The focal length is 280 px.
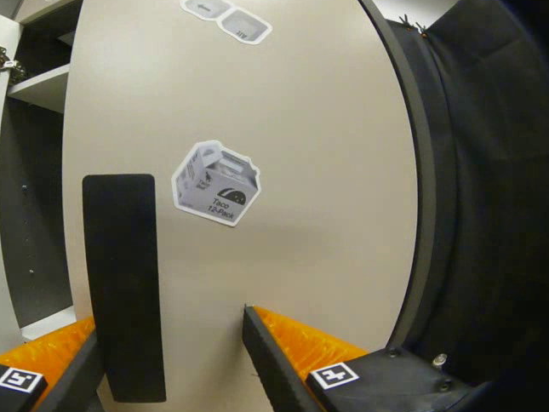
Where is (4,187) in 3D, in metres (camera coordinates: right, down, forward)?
(-0.359, -0.024, 0.233)

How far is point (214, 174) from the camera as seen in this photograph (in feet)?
0.511

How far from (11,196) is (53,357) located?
34.3 cm

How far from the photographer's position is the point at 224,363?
16.4 centimetres

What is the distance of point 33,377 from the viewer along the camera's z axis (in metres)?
0.046

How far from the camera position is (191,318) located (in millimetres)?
154

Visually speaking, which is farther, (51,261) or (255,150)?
(51,261)

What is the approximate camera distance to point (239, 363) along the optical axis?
6.59 inches

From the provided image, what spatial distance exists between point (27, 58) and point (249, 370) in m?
0.550

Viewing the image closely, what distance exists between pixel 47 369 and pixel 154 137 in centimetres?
14.9

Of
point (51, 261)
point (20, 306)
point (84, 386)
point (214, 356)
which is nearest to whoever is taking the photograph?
point (84, 386)

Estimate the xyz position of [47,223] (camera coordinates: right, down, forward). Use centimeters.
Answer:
(-36.4, 4.0, 33.1)

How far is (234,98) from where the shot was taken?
15.9 cm

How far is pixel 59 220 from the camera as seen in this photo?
1.190 feet

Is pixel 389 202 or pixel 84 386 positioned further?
pixel 389 202

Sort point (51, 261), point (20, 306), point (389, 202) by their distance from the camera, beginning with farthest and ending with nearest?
point (51, 261)
point (20, 306)
point (389, 202)

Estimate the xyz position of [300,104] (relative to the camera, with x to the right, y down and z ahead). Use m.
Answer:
(0.022, -0.076, 0.174)

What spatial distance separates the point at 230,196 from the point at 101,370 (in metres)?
0.133

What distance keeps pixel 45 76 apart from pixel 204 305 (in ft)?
1.220

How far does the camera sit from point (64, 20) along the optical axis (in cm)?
23.8

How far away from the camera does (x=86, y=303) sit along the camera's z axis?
12.3cm

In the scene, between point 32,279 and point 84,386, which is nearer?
point 84,386

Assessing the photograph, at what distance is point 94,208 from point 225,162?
0.083m
